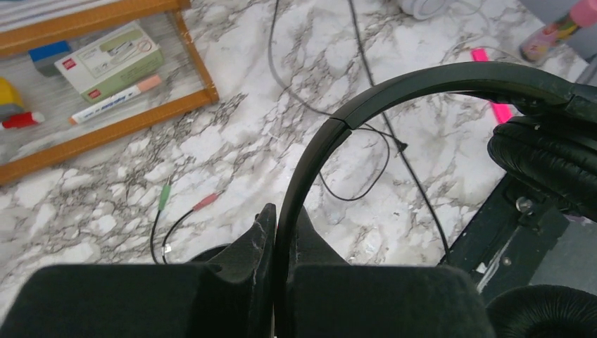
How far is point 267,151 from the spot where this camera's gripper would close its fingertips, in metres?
0.300

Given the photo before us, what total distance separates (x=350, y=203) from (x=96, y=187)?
1.124 feet

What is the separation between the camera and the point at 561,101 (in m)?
0.100

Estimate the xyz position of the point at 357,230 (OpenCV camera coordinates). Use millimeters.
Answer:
(80, 83, 437)

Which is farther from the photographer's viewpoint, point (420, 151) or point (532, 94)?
point (420, 151)

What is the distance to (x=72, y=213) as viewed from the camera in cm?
37.9

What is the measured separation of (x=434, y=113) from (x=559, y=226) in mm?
275

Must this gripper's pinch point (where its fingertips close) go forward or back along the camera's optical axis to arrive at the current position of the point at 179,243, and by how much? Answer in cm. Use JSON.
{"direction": "forward", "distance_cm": 24.3}

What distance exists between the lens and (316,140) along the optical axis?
0.329 feet

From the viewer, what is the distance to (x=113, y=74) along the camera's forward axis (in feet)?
1.230

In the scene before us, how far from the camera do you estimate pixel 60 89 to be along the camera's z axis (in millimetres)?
399

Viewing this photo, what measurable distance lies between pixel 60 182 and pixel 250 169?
0.241 m

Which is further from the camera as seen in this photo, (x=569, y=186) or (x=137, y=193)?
(x=137, y=193)

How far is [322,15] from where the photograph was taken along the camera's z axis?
51.5 cm

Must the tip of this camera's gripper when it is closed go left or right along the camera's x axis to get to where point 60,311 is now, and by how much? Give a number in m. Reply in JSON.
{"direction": "left", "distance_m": 0.017}

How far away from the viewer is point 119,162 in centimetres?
40.3

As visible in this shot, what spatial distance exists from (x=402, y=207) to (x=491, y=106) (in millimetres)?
259

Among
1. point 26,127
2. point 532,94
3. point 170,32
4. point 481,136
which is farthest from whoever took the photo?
point 481,136

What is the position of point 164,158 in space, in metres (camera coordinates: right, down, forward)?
(-0.187, -0.019, 0.414)

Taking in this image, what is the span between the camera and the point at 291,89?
1.550 ft

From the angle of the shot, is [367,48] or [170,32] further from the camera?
[367,48]

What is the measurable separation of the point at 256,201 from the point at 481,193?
35.7 cm

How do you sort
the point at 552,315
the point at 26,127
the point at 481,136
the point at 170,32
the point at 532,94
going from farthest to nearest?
the point at 481,136 → the point at 170,32 → the point at 26,127 → the point at 552,315 → the point at 532,94

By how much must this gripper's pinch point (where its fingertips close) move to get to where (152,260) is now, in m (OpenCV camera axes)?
(-0.181, 0.092, 0.232)

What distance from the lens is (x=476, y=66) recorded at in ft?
0.316

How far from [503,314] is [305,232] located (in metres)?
0.130

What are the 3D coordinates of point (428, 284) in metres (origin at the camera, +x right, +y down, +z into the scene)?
(0.013, 0.012, 0.032)
